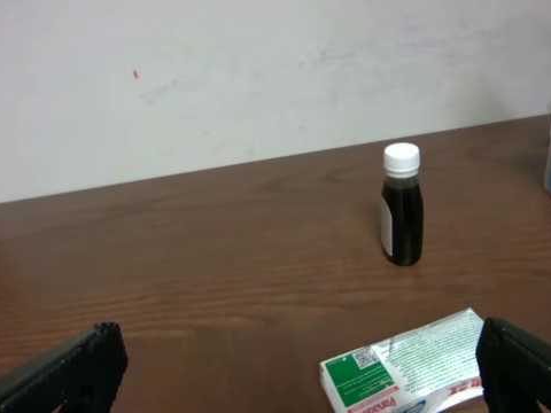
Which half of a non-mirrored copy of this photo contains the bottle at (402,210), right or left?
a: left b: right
b
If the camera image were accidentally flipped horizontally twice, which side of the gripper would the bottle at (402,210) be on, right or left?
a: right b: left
a
